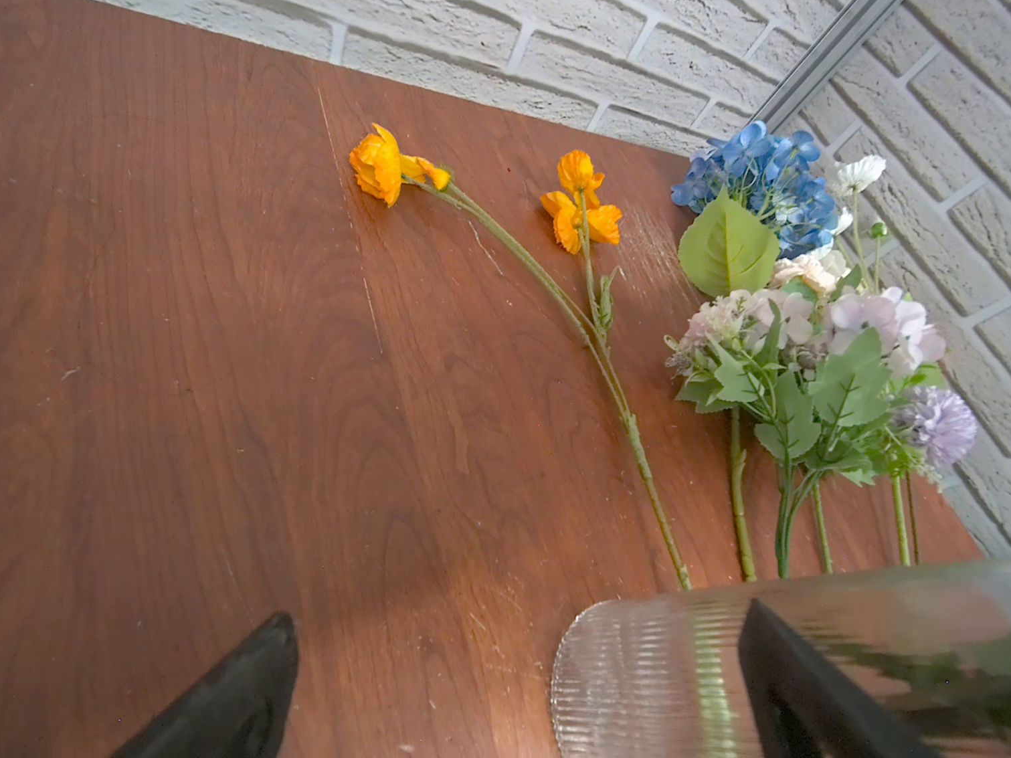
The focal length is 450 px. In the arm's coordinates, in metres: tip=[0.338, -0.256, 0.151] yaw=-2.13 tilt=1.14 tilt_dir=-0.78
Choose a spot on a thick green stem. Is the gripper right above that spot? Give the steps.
Thick green stem: pixel (454, 196)
Where the gripper would land: (384, 672)
Gap right in the picture ≈ 0.000 m
Gap up in the picture ≈ 0.309 m
Picture right, in the arm's axes = (cos(yaw), sin(yaw)) = (cos(-2.13), sin(-2.13)) = (-0.531, -0.848)
Picture up, in the arm's axes = (-sin(yaw), cos(yaw)) = (0.848, -0.531)
Move = gap right × picture right + gap up × picture up = 0.000 × (-0.531, -0.848) + 0.309 × (0.848, -0.531) = (0.262, -0.164) m
Target = tip + move = (0.338, -0.256) + (0.262, -0.164) = (0.600, -0.420) m
Distance to move = √(0.262² + (-0.164)²) = 0.309 m
Lined up (within 0.02 m)? 0.309 ≥ 0.02, so no
